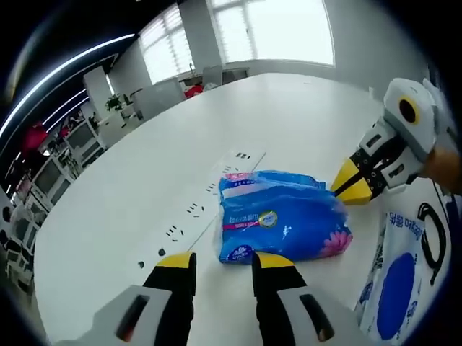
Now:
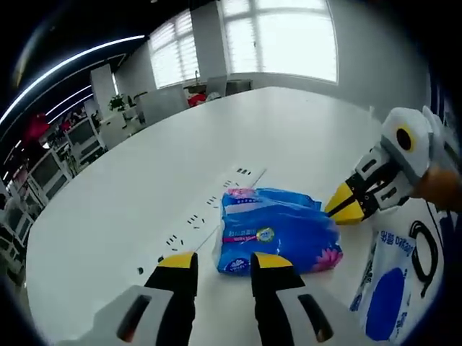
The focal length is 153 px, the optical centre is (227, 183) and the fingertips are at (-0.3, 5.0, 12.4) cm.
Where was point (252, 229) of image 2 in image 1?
[254, 214]
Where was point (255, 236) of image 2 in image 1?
[258, 222]
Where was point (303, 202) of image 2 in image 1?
[306, 183]
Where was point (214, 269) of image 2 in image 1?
[216, 260]
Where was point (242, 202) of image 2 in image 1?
[239, 185]
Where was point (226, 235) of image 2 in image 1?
[226, 222]
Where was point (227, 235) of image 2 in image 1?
[228, 222]
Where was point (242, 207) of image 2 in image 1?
[241, 190]
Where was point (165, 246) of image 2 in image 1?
[165, 238]
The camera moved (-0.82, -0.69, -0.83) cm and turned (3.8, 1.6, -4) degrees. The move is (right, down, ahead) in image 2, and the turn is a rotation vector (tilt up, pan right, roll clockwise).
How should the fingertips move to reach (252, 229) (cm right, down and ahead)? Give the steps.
Match in image 1: (254, 214)
Lens distortion: small
With the camera's turn undone = (254, 214) rotated by (-3.8, -1.6, 4) degrees = (247, 226)
Shift in x = 247 − 252 = -5 px, too small to triangulate
Estimated depth ≈ 13.4 cm
Right of the camera ≈ 2.2 cm
Down from the camera ≈ 4.2 cm
From the fingertips = (right, down, depth) − fingertips = (2.2, 4.2, 13.4) − (-0.3, 5.0, 12.4) = (2.5, -0.8, 1.0) cm
Would closing now pinch that exact spot? maybe
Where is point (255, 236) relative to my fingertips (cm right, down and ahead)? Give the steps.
Match in image 1: (258, 222)
Lens distortion: small
With the camera's turn undone = (258, 222) rotated by (-3.8, -1.6, 4) degrees = (251, 235)
Shift in x = 251 − 255 = -4 px, too small to triangulate
Estimated depth ≈ 13.2 cm
Right of the camera ≈ 2.6 cm
Down from the camera ≈ 4.9 cm
From the fingertips = (right, down, depth) − fingertips = (2.6, 4.9, 13.2) − (-0.3, 5.0, 12.4) = (2.9, -0.1, 0.8) cm
Would closing now pinch that exact spot? maybe
